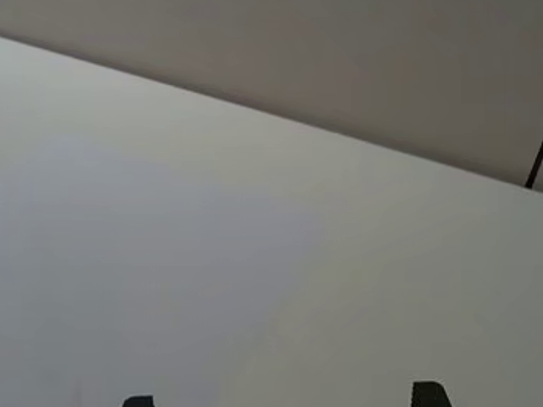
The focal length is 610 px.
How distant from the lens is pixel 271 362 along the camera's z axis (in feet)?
0.95

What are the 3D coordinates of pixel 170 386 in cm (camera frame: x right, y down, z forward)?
(-4.6, 8.3, 27.1)

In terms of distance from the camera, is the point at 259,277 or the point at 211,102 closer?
the point at 259,277

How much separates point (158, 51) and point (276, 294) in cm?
28.1

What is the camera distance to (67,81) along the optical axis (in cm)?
51.3

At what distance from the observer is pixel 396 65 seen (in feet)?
1.46

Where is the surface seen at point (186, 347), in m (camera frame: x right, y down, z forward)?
(-0.041, 0.070, 0.291)

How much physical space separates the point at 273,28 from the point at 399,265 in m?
0.21

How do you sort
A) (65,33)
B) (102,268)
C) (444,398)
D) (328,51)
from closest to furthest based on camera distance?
(444,398) < (102,268) < (328,51) < (65,33)

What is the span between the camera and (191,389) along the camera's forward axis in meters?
0.27

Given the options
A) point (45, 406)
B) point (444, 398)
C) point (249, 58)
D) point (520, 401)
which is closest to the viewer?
point (444, 398)

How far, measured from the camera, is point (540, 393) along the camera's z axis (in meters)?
0.29

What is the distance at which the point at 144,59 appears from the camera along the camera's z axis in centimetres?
53.3

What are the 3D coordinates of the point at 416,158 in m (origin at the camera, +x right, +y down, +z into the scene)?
(0.109, -0.033, 0.463)

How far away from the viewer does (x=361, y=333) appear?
31.1cm

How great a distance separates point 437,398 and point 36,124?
0.37 meters

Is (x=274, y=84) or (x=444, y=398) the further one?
(x=274, y=84)

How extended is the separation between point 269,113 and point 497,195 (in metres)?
0.19

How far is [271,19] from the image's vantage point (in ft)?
1.53

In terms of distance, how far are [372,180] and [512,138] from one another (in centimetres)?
10.4

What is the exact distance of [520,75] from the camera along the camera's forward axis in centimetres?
41.3

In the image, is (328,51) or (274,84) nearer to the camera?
(328,51)

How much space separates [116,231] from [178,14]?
0.22m
